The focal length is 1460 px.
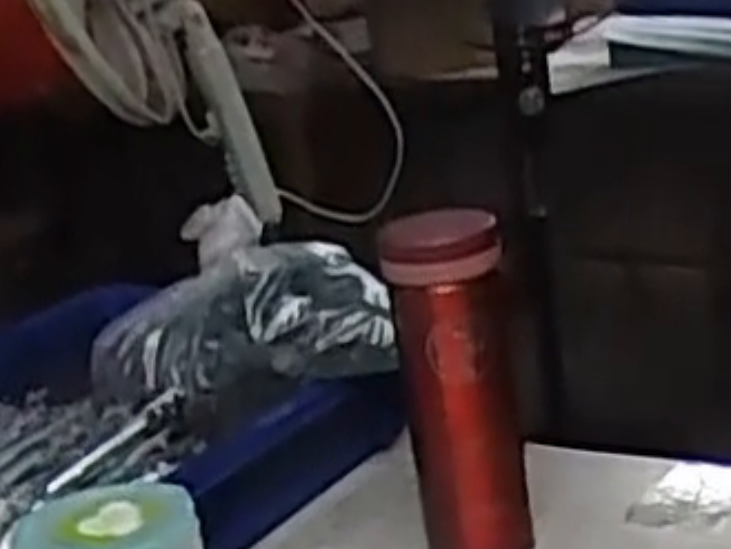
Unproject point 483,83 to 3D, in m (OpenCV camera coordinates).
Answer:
(0.166, -0.266, 2.041)

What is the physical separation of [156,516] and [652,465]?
34.1cm

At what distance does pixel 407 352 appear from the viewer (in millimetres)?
773

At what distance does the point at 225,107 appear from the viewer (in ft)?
6.796

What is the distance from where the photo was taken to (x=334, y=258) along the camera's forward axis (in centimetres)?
88.3

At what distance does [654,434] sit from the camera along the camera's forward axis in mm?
2660

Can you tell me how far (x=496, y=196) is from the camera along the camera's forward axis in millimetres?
2167

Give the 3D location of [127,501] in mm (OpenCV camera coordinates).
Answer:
(-102, 99, 656)

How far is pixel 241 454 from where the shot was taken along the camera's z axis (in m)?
0.811

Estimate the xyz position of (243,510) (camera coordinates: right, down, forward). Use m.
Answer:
(-0.066, 0.131, 0.822)

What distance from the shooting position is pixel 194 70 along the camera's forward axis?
203.2cm

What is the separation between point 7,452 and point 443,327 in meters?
0.251

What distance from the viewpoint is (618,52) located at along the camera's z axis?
79.96 inches

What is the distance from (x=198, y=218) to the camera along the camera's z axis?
0.914 meters
